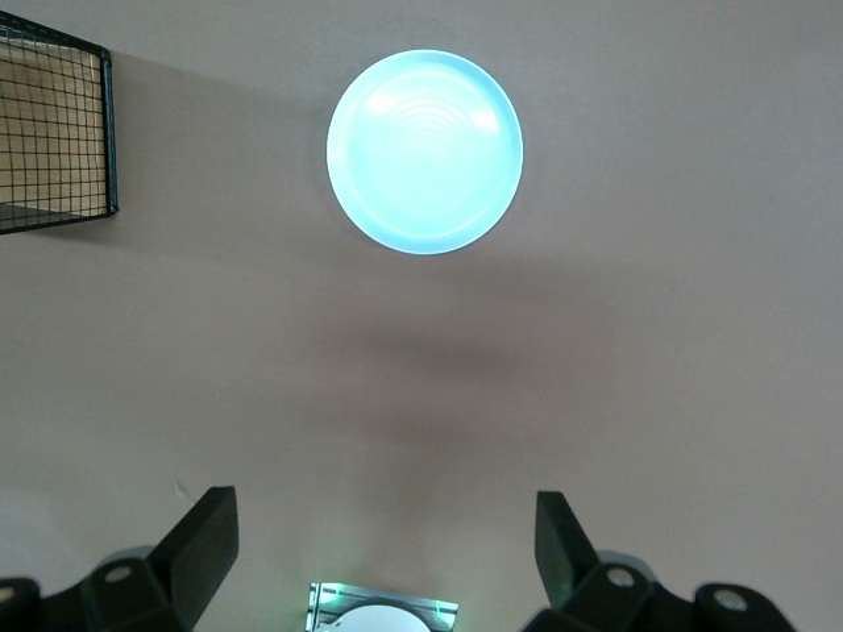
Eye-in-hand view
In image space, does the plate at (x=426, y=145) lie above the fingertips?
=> Yes.
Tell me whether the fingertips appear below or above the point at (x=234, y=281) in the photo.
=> In the photo, the fingertips are below the point at (x=234, y=281).
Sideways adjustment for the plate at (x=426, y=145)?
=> About 1.5 cm right.
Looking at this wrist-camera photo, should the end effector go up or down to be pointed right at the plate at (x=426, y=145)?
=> Up, in the image.
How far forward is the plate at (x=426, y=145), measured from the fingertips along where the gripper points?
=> It's 35.2 cm.
